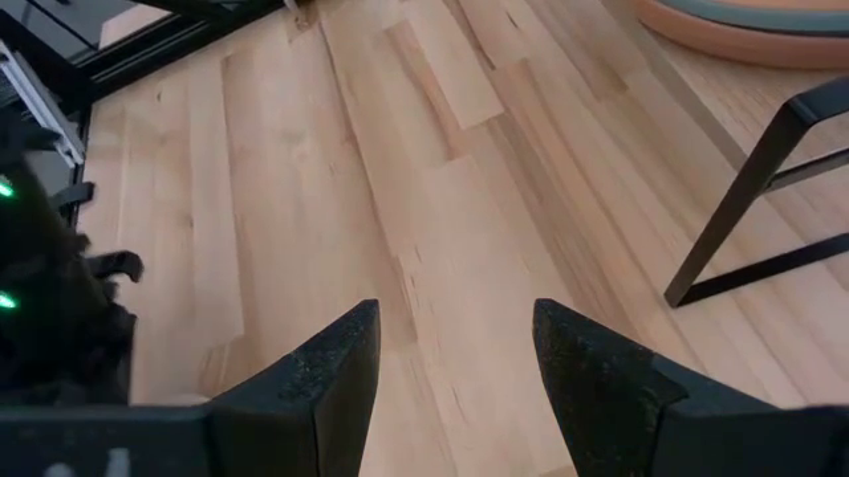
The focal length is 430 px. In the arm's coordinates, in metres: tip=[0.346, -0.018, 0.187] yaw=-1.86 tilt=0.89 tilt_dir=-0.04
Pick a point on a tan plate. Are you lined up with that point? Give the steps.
Tan plate: at (744, 45)
Spot straight below the gripper: (527, 411)
Gap right in the image ≈ 0.103 m
Gap up in the image ≈ 0.104 m
Image right, in the arm's axes = (cos(yaw), sin(yaw)) = (cos(-1.86), sin(-1.86)) = (-0.285, -0.958)
Image up, in the arm's axes = (-sin(yaw), cos(yaw)) = (0.958, -0.285)
Move = gap right × image right + gap up × image up = 0.103 × (-0.285, -0.958) + 0.104 × (0.958, -0.285) = (0.070, -0.128) m
Target = tip + move = (0.346, -0.018) + (0.070, -0.128) = (0.416, -0.146) m
Length of the move = √(0.070² + (-0.128)²) = 0.146 m
Lined up (within 0.02 m)? 0.146 ≥ 0.02, so no
